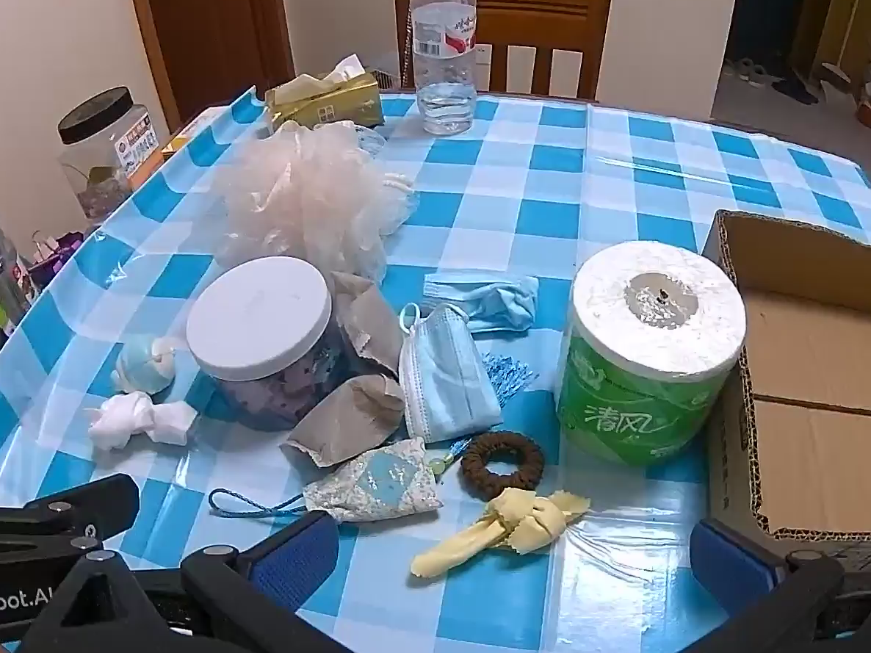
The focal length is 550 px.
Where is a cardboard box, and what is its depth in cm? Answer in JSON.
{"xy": [866, 431], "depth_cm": 33.4}
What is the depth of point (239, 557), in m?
0.10
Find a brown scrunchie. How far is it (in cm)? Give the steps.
Position in the image: (483, 447)
Edge pixels: (461, 472), (542, 453)
Apparent span = sqrt((542 - 461)^2 + (472 - 453)^2) = 83 px
True span: about 4.9 cm
Distance from the camera = focal length * true span / apparent span = 550 * 4.9 / 83 = 32.5 cm
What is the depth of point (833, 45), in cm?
254.5
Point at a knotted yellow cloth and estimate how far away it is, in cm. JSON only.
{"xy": [520, 520], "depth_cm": 28.4}
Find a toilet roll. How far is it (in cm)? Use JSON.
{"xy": [654, 331], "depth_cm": 26.6}
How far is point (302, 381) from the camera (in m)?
0.32
